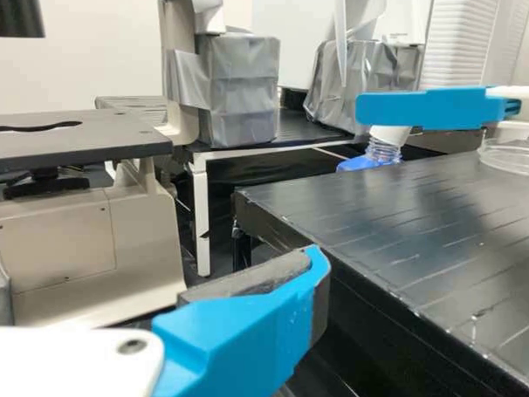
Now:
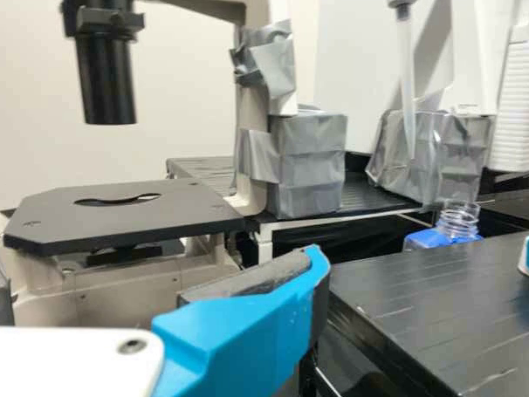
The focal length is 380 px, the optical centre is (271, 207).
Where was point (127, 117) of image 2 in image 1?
[32, 29]
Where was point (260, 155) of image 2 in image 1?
[189, 79]
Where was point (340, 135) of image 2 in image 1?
[273, 61]
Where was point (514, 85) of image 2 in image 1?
[442, 15]
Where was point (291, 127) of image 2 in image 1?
[220, 48]
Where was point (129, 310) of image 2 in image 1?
[55, 241]
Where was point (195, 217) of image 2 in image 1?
[119, 141]
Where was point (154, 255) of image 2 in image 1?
[80, 186]
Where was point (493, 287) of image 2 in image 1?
[408, 197]
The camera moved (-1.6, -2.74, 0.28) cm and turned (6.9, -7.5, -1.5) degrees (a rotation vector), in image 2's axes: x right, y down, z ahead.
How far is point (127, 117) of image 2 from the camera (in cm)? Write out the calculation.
Same point in image 1: (32, 29)
Lens distortion: small
Corrected for the turn = (32, 29) rotated by (-6.9, 7.5, 1.5) degrees = (109, 87)
Disparity in y = 87 - 117 = -30 px
Pixels from centre = 87 - 207 = -120 px
Depth = (focal length × move down - pixels from centre × move ahead) / disparity = (380 × (-2.74) - (-120) × 0.28) / (-30) = (-1041.2 - (-33.6)) / (-30) = -1007.6 / (-30) = 33.6 cm
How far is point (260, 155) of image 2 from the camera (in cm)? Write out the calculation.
Same point in image 1: (189, 79)
Lens distortion: small
Corrected for the turn = (189, 79) rotated by (-6.9, 7.5, 1.5) degrees = (244, 129)
Disparity in y = 129 - 155 = -26 px
Pixels from centre = 129 - 207 = -78 px
Depth = (focal length × move down - pixels from centre × move ahead) / disparity = (380 × (-2.74) - (-78) × 0.28) / (-26) = (-1041.2 - (-21.84)) / (-26) = -1019.36 / (-26) = 39.2 cm
